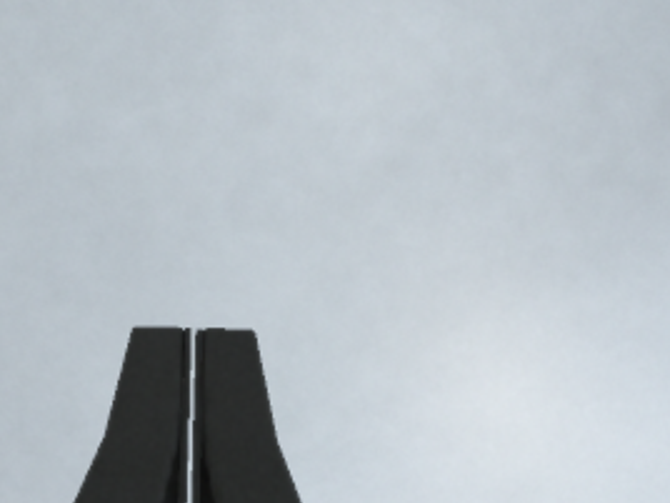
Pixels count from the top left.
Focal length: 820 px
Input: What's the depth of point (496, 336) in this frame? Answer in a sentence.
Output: The z-distance from the camera to point (496, 336) is 32.2 cm.
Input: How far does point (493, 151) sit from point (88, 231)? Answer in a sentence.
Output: The actual distance between point (88, 231) and point (493, 151) is close to 14.0 cm.
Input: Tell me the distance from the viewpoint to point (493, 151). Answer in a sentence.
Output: The distance from the camera to point (493, 151) is 27.7 cm.
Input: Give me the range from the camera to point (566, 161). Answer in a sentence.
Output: From the lens, point (566, 161) is about 28.1 cm away.
